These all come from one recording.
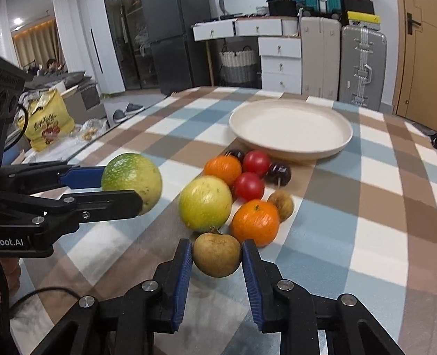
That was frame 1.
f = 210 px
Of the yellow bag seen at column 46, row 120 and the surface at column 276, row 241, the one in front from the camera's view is the surface at column 276, row 241.
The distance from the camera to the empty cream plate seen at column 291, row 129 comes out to 33.5 cm.
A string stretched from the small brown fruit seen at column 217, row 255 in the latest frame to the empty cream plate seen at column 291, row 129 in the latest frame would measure 28.6 cm.
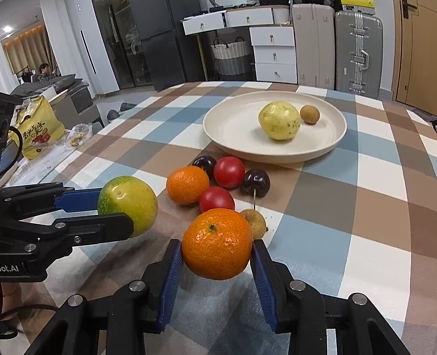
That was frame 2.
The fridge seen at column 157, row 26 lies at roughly 163.7 cm from the camera.
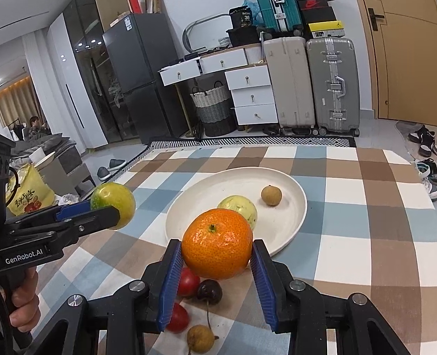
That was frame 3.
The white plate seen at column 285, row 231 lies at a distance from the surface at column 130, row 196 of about 18.4 cm.
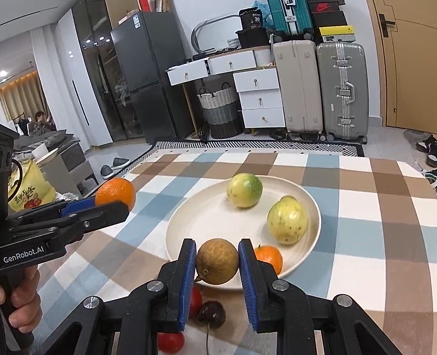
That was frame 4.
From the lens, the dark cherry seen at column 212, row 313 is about 16.2 cm away.
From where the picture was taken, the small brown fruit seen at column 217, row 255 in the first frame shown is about 10.6 cm away.
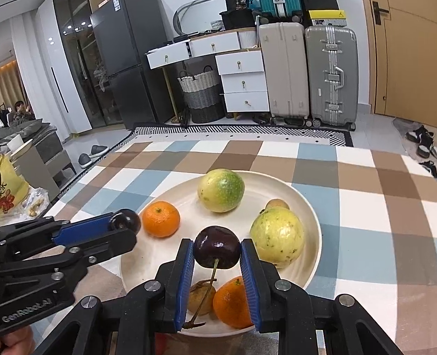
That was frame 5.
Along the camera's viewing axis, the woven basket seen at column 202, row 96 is 164.0 cm out.
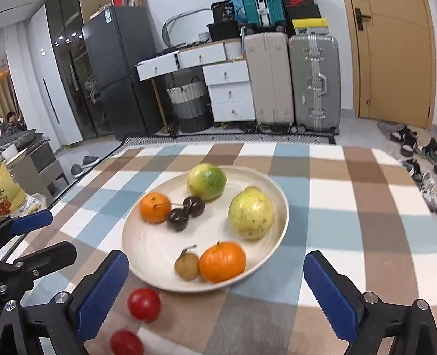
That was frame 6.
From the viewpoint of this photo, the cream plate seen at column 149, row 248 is 23.4 cm away.
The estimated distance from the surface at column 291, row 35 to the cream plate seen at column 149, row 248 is 157.7 cm.
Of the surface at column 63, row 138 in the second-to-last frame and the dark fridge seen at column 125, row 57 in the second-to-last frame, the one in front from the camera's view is the dark fridge seen at column 125, row 57 in the second-to-last frame.
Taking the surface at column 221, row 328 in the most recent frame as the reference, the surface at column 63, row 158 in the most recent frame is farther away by 219.4 cm.
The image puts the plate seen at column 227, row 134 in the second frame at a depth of 29.8 cm.
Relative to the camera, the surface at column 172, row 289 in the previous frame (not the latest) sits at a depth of 7.5 cm.
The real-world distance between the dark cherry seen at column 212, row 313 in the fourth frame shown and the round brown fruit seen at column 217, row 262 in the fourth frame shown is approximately 9.4 cm.
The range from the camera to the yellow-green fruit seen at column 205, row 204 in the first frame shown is 16.9 cm.
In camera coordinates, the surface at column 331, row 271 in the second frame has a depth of 13.1 cm.
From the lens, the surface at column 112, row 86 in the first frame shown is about 274.5 cm away.
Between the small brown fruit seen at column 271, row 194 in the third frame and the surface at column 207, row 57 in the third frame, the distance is 156.2 cm.
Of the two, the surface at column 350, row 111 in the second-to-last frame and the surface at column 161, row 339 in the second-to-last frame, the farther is the surface at column 350, row 111 in the second-to-last frame.
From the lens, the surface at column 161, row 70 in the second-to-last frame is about 174.1 cm away.
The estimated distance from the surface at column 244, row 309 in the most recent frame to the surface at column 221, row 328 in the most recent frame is 2.6 cm.
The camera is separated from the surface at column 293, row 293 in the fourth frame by 7.1 cm.
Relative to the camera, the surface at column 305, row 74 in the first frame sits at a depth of 140.5 cm.
